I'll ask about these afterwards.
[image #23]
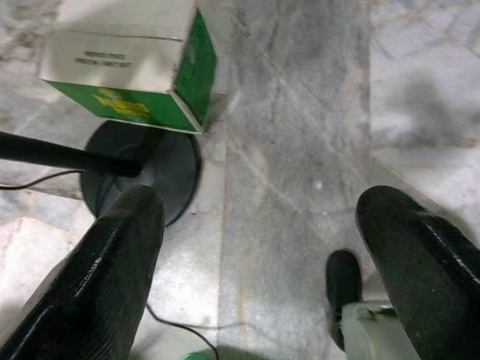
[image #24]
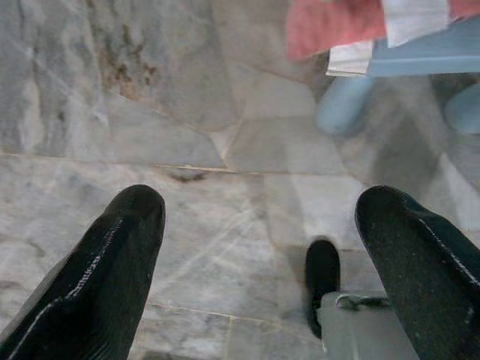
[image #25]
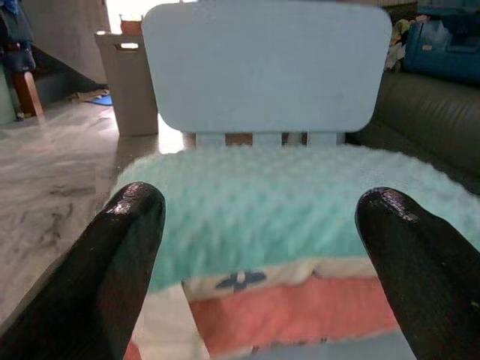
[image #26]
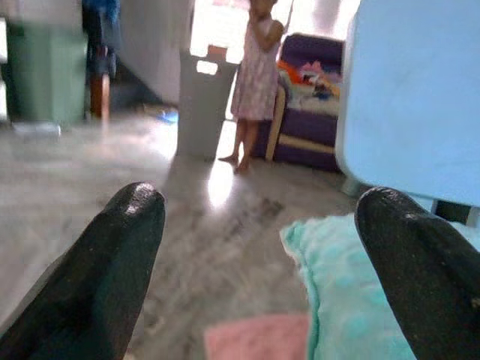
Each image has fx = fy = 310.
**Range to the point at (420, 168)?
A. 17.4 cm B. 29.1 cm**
B

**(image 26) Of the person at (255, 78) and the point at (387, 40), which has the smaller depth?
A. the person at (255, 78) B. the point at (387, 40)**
B

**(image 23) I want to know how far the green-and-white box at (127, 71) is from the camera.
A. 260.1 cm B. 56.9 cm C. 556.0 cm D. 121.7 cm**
B

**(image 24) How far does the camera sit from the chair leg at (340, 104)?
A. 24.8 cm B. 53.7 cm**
B

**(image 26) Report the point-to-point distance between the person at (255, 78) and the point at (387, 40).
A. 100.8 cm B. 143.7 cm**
B

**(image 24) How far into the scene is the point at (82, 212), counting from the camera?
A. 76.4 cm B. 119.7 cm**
A

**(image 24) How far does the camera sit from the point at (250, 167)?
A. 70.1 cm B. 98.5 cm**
A

